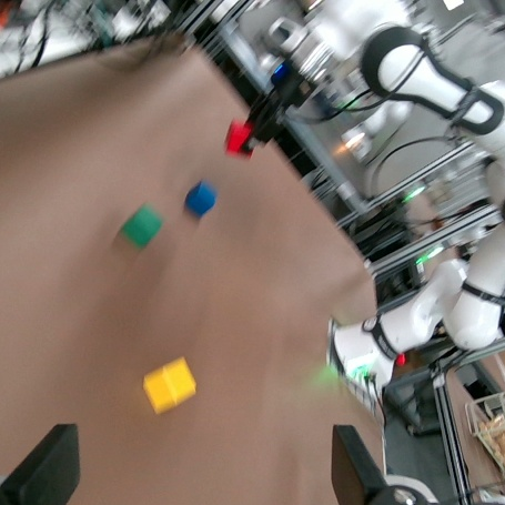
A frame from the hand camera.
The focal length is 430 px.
the yellow cube real width: 7.2 cm.
